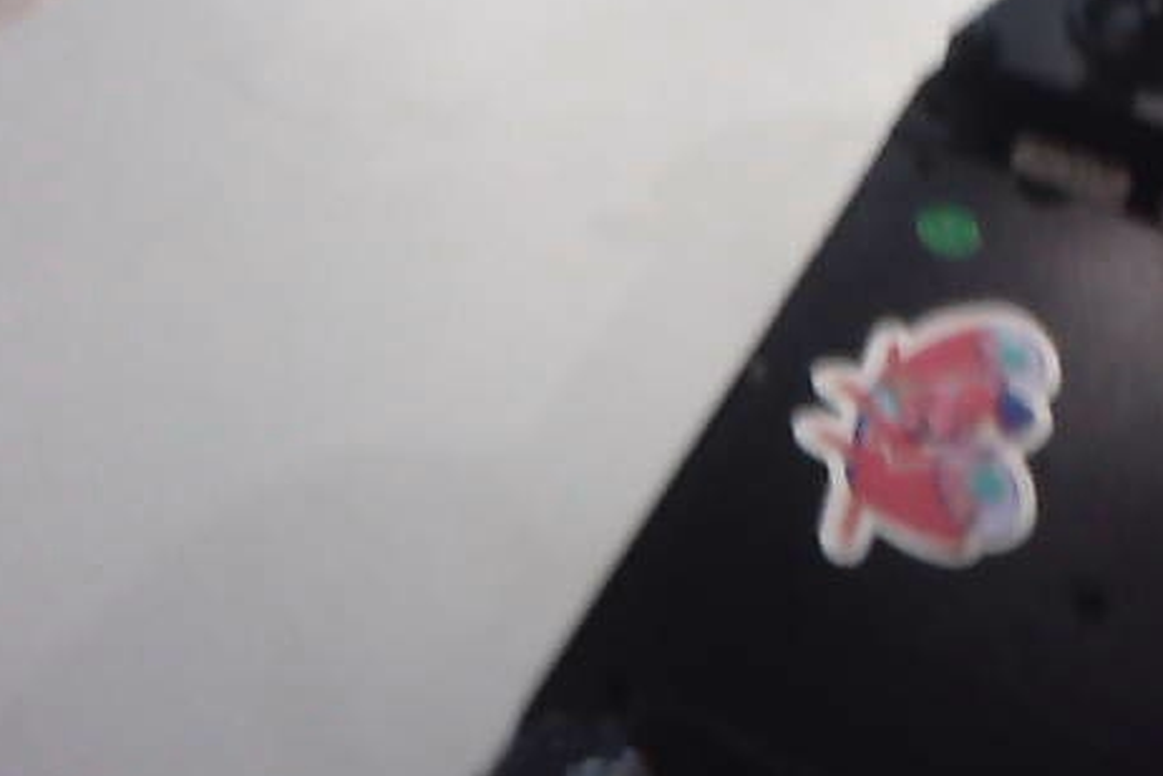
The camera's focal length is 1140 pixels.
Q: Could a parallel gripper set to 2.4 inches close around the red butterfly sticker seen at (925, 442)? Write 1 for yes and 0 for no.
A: 1
